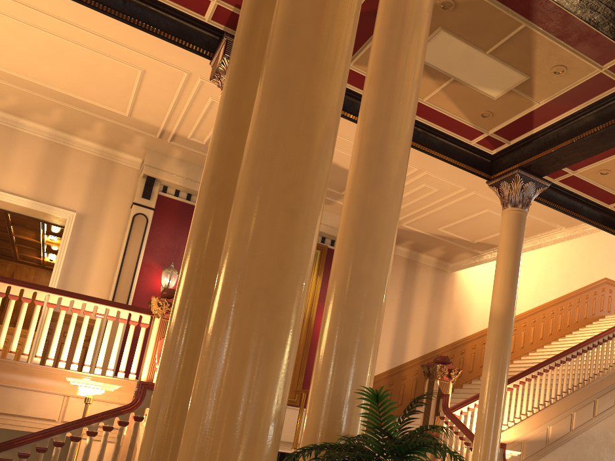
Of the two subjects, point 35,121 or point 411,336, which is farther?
point 411,336

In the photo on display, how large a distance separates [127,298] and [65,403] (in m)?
3.96

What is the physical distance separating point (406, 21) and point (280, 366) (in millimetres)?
2526

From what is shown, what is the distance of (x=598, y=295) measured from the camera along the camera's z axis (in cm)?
1585

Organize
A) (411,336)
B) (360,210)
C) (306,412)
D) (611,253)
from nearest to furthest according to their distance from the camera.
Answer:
(306,412) → (360,210) → (411,336) → (611,253)

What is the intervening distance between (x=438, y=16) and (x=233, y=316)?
5.18m

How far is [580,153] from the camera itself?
295 inches

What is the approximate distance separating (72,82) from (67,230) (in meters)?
2.66

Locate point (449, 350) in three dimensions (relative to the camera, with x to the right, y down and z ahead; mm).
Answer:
(3460, 2870, 13317)

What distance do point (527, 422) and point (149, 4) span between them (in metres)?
8.17

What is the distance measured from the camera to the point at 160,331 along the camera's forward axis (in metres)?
7.00

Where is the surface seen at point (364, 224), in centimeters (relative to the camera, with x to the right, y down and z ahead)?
(32, -3, 326)

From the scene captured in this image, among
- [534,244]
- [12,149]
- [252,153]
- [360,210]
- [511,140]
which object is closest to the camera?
[252,153]

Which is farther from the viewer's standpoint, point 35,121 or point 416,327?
point 416,327

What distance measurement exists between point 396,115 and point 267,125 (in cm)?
145

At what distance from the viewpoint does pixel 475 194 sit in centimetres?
1014

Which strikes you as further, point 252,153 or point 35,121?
point 35,121

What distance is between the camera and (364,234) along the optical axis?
3.25m

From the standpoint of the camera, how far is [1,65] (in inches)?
360

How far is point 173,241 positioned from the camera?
1105 centimetres

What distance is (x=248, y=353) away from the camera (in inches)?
76.4

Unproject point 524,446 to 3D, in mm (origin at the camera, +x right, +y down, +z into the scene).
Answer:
(3699, 3612, 8959)

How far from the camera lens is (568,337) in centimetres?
1454
